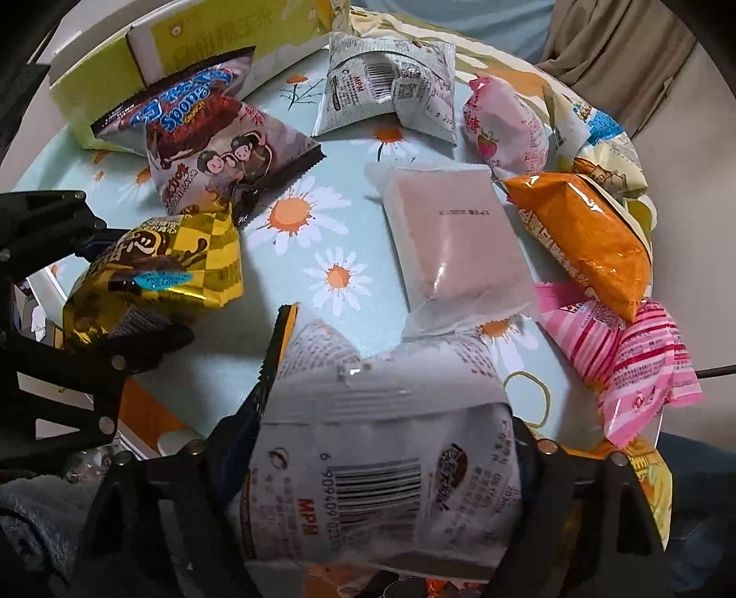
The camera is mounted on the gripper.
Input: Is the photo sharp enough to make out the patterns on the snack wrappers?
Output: Yes, the image is fairly clear, though some small print is soft.
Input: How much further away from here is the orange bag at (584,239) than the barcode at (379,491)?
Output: approx. 5.3 cm
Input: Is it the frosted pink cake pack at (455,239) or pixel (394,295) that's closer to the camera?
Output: the frosted pink cake pack at (455,239)
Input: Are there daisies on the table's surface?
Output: Yes, white daisies with orange centres decorate it.
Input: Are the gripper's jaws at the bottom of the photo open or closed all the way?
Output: They are open, with a white packet between them.
